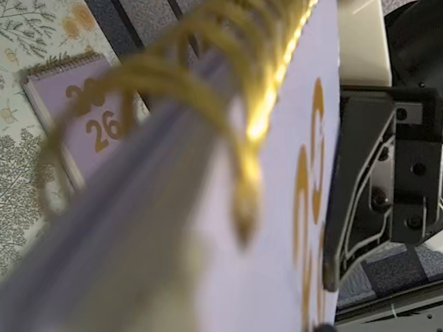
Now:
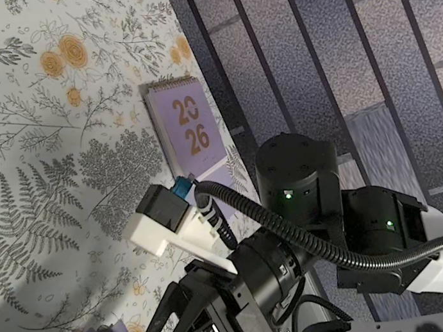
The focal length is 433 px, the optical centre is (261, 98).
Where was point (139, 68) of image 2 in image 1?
[15, 49]
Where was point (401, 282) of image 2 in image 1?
moved
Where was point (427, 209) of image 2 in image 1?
moved
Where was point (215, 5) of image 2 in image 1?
out of view
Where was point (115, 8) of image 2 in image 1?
out of view
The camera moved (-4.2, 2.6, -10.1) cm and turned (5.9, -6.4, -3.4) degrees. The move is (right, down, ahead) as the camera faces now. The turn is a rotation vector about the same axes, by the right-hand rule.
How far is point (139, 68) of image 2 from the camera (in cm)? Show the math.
Same point in image 1: (15, 49)
Lens distortion: small
Without the rotation = (15, 49) rotated by (-5.9, 6.4, 3.4) degrees = (79, 83)
Parallax in x = 79 − 139 = -60 px
Pixels from centre = 79 − 261 = -182 px
Depth = (focal length × move right − pixels from centre × move ahead) ÷ parallax = (433 × (-4.2) − (-182) × (-10.1)) ÷ (-60) = (-1818.6 − 1838.2) ÷ (-60) = -3656.8 ÷ (-60) = 60.9 cm
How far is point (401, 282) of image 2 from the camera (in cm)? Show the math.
Same point in image 1: it moved, so can't triangulate
Estimated depth ≈ 35.9 cm
